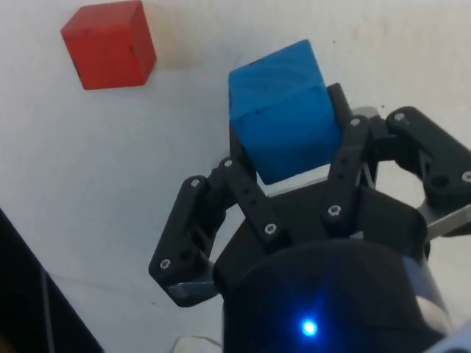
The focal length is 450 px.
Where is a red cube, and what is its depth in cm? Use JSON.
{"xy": [107, 36], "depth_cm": 32.4}
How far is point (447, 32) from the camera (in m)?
0.358
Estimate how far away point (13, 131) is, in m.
0.446
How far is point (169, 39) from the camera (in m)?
0.375
